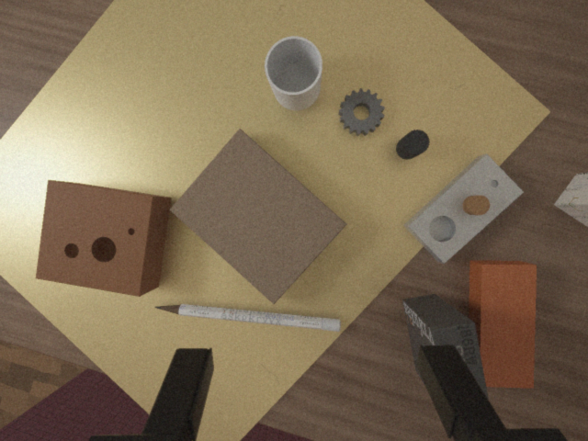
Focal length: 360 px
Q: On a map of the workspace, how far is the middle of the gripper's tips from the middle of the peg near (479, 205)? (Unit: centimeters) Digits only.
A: 12.5
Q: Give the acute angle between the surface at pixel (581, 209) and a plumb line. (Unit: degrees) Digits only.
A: 0
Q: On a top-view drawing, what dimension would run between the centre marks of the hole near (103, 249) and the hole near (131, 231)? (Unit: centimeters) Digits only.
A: 2.4
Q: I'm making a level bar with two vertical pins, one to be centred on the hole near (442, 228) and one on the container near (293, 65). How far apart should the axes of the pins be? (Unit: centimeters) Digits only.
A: 15.1
